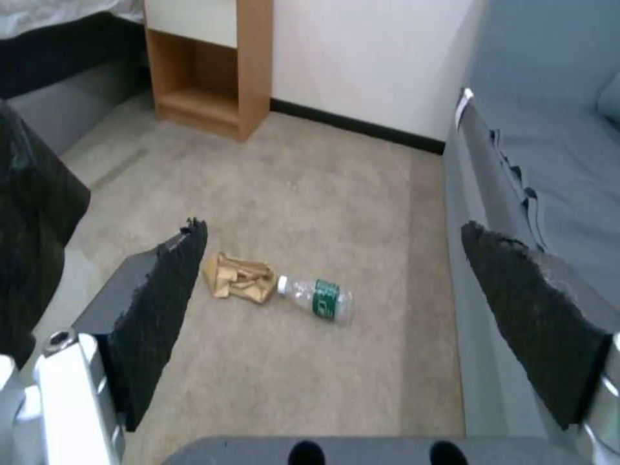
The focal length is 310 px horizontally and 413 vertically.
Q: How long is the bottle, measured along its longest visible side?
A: Around 18.3 centimeters
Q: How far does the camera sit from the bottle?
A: Around 71.8 centimeters
